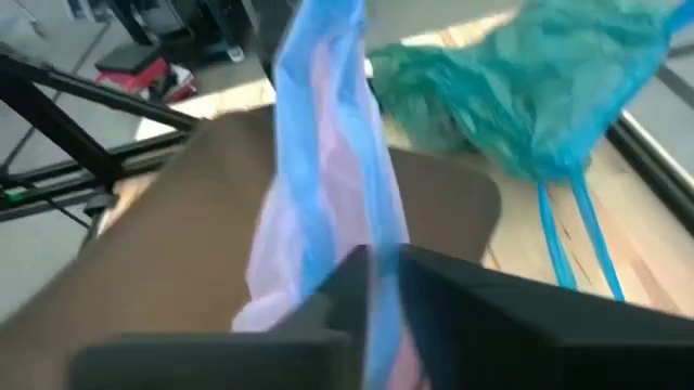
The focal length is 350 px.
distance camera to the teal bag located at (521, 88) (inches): 14
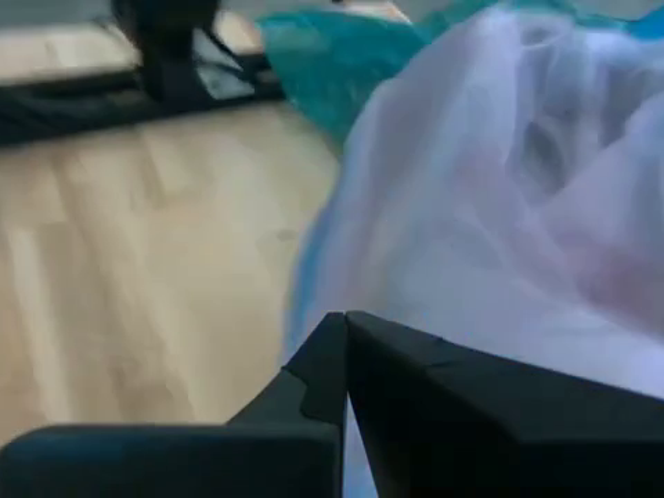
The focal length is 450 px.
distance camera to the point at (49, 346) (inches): 12
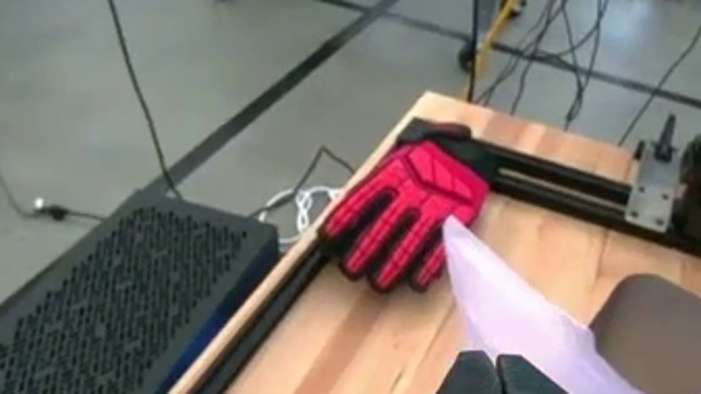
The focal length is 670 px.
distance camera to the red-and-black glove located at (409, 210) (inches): 27
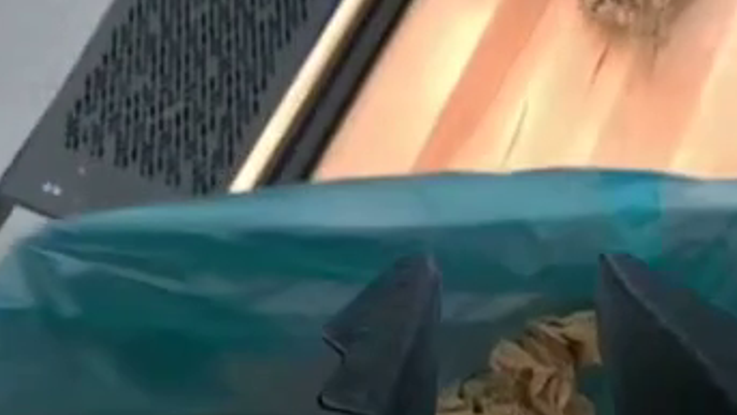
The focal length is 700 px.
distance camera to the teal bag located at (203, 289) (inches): 7
